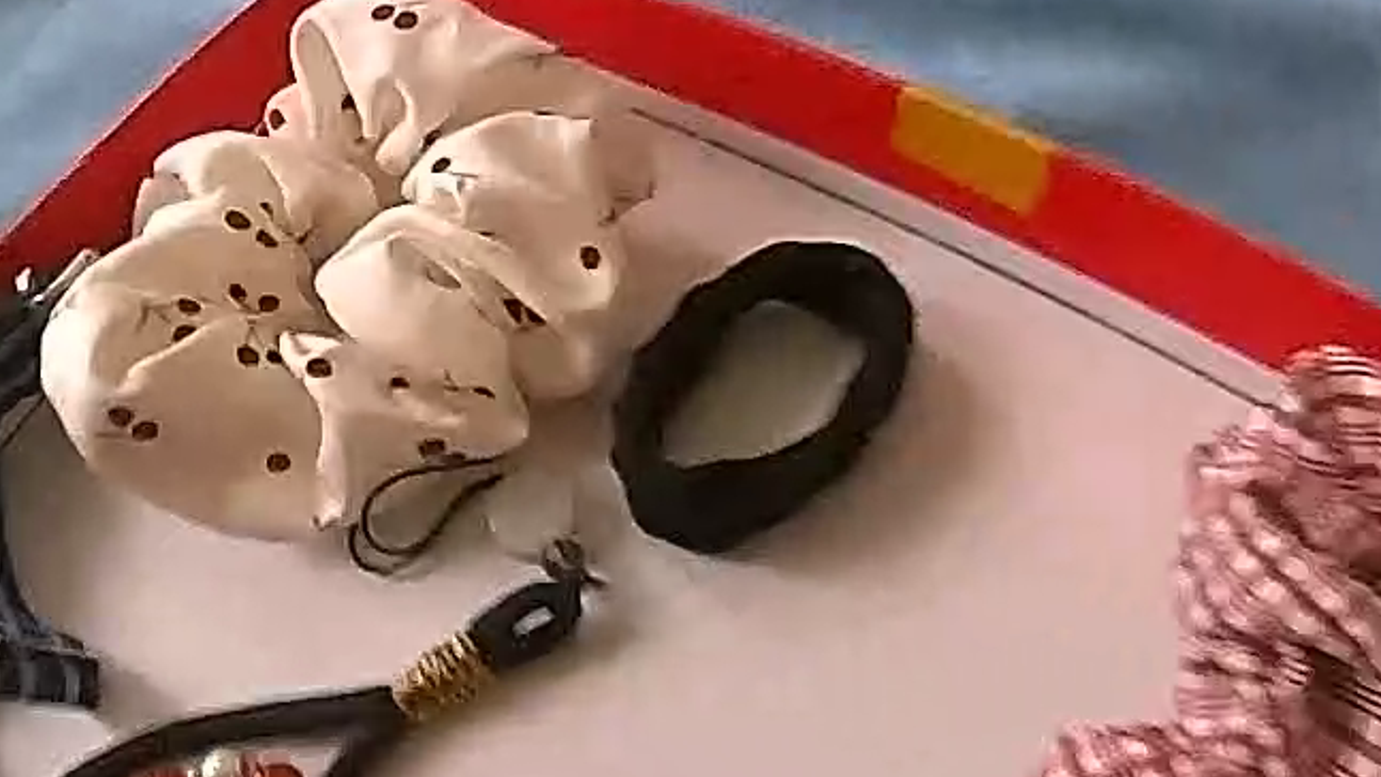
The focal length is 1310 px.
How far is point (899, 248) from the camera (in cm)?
20.0
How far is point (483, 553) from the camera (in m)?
0.187
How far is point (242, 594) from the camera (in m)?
0.191
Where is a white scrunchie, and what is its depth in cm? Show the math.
Pixel: (353, 293)
Edge pixels: (151, 499), (578, 66)
Span in the image = √((578 − 151)² + (499 − 66)²) = 608 px
Physical span ≈ 9.0 cm
Depth = focal length × physical span / span in the image = 1310 × 9.0 / 608 = 19.4 cm
